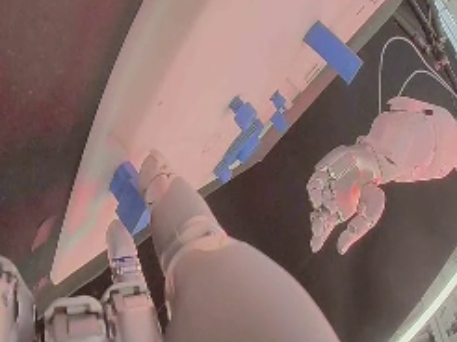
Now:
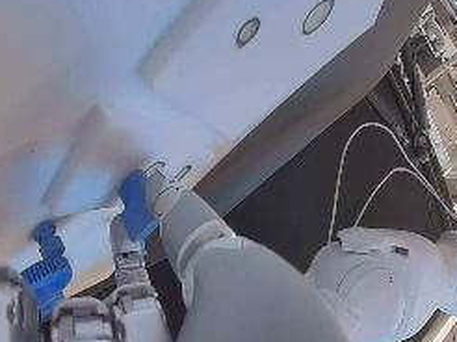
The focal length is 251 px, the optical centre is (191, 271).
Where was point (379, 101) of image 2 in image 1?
[402, 17]
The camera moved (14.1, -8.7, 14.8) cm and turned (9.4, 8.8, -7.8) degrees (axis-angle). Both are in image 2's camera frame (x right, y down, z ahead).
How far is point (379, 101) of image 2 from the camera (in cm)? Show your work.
Match in image 1: (402, 17)
Lens distortion: too large to triangulate
Depth ≈ 49.1 cm
